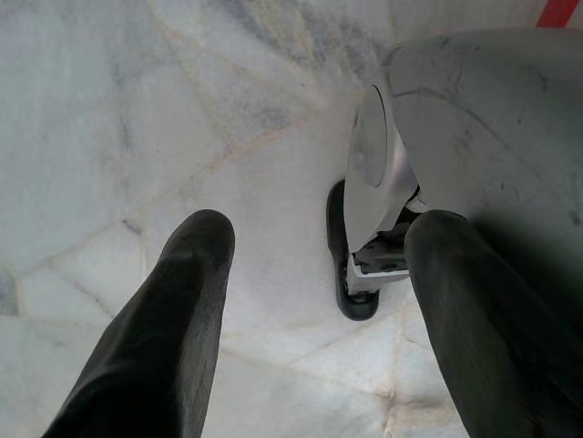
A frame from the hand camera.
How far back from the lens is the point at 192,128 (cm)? ~50.2 centimetres
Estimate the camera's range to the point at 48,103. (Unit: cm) ~49.8 centimetres
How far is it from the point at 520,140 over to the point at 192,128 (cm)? ~47.9 centimetres
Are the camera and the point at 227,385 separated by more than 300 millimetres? Yes
